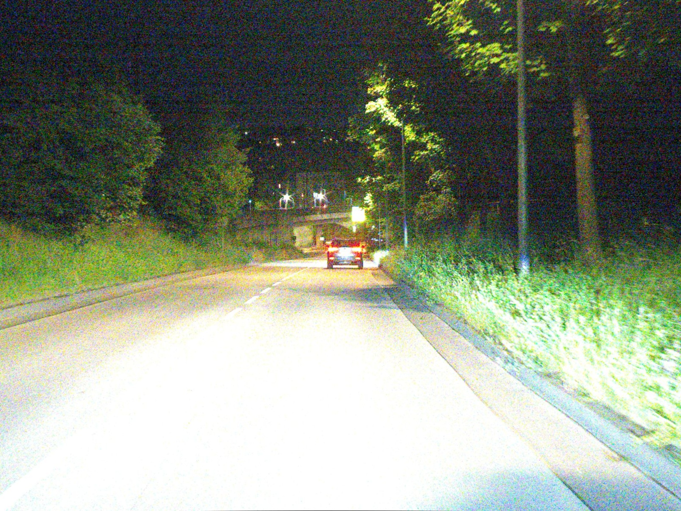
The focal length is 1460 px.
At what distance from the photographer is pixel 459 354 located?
18.7 m

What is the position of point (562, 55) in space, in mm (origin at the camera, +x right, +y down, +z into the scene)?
(3756, -3370, 24767)

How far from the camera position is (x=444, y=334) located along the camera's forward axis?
22.2 metres

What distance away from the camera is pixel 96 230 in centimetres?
4946

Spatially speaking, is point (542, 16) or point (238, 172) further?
point (238, 172)

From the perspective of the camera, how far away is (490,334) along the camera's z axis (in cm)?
1938

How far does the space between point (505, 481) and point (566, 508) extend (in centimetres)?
101

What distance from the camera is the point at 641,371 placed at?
36.0 feet

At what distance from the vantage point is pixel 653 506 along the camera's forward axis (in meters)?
8.26

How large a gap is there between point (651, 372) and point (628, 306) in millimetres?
4751

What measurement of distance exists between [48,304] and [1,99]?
13612mm

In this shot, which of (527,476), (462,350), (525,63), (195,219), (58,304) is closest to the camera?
(527,476)

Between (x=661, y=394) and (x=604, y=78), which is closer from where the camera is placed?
(x=661, y=394)

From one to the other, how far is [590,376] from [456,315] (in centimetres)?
1234

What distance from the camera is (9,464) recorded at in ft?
31.3

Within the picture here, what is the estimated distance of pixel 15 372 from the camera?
1568cm

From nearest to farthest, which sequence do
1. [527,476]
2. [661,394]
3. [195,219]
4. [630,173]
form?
1. [527,476]
2. [661,394]
3. [630,173]
4. [195,219]

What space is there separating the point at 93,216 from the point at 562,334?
33904mm

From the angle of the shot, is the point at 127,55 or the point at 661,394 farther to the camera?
the point at 127,55

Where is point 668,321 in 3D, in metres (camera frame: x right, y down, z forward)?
(3.02, 0.60, 13.48)

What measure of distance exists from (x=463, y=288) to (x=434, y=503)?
18493mm

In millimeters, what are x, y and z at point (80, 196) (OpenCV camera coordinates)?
(-7378, -1653, 41321)

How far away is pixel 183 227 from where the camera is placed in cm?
7161
